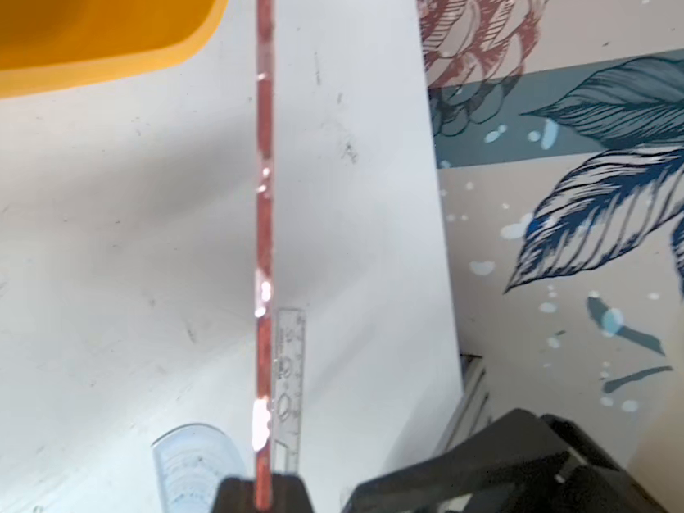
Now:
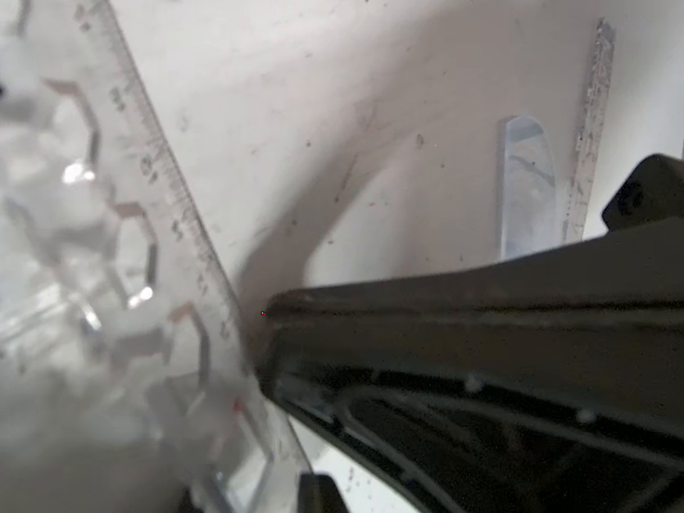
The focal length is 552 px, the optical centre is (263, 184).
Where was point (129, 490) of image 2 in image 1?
out of view
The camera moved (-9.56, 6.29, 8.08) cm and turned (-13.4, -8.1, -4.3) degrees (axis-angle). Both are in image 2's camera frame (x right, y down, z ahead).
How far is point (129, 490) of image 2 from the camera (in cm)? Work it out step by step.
Match in image 1: out of view, so can't triangulate
Depth by eye ≈ 8.6 cm
